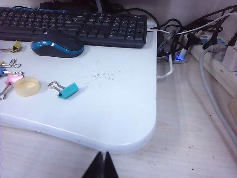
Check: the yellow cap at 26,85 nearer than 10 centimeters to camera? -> nope
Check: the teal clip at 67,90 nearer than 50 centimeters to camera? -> yep
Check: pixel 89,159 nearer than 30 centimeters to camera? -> yep
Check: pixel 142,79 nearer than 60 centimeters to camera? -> yep
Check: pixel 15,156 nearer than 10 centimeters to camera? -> nope
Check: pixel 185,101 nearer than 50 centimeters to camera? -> yep
